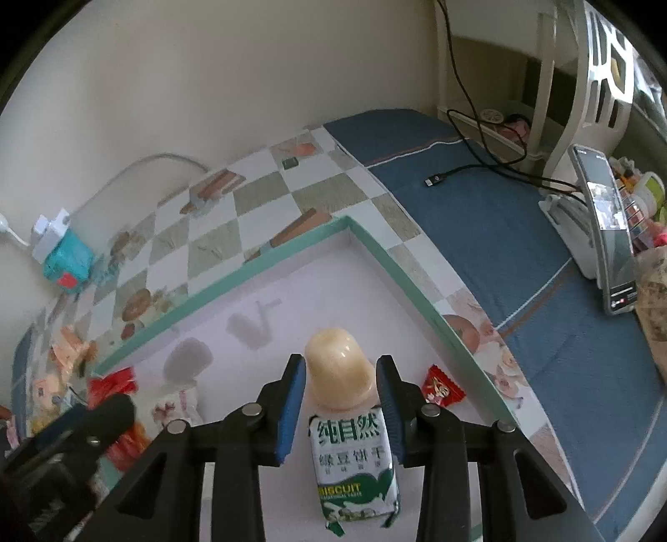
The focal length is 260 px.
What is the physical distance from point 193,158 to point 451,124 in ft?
1.394

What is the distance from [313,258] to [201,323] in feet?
0.363

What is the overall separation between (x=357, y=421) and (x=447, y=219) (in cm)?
19.0

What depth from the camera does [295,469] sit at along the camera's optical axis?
0.132 metres

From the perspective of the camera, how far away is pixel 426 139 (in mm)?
298

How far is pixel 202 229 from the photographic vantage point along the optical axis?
0.265m

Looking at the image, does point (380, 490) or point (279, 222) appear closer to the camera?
point (380, 490)

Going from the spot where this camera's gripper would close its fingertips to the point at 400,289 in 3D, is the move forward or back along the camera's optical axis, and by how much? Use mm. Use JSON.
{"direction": "forward", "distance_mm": 42}

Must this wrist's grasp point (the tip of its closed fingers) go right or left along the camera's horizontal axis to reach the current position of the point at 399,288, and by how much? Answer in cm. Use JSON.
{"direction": "right", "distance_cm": 4.1}

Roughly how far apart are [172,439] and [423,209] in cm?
24.9

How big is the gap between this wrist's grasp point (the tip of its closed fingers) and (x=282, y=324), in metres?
0.072

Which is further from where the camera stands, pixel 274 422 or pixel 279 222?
pixel 279 222

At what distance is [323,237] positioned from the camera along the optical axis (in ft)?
0.648

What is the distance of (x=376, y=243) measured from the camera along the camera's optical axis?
6.98 inches

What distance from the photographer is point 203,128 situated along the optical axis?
286 mm

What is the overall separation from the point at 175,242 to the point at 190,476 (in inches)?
11.40

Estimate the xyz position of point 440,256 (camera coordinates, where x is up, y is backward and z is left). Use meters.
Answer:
(0.031, -0.197, -0.083)

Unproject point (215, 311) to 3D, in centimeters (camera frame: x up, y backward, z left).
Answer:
(-1.5, -19.6, 10.2)

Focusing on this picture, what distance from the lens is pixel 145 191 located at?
30.6cm

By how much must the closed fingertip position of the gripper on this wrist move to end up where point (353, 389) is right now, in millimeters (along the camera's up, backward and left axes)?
(-13, 2, -7)

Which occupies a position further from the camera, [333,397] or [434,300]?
[434,300]

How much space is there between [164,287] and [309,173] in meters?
0.211

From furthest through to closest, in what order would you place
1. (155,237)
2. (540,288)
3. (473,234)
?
(155,237)
(473,234)
(540,288)

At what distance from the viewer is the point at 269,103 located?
30.2 cm

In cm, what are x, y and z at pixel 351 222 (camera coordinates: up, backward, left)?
(5.5, -19.4, -1.0)

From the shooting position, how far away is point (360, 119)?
0.354m

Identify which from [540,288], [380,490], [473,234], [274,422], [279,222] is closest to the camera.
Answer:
[274,422]
